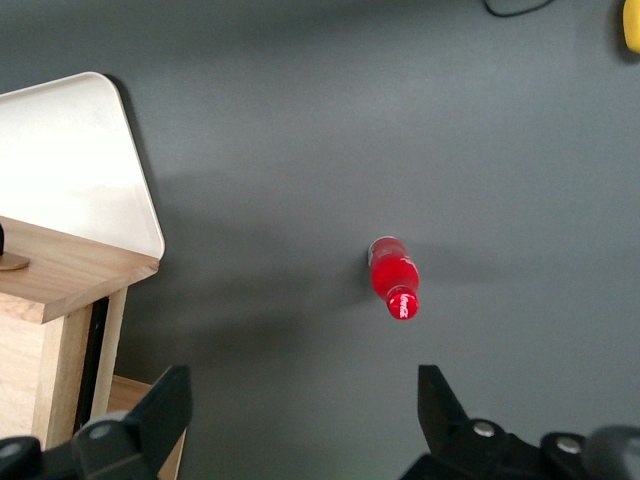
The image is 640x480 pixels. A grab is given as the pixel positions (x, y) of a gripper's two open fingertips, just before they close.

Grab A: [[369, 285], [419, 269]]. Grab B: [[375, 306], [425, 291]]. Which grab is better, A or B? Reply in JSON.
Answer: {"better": "B", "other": "slips"}

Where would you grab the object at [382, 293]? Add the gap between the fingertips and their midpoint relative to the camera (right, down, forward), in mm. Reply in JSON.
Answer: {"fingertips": [[373, 308], [426, 281]], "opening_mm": 59, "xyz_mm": [74, 54, 383]}

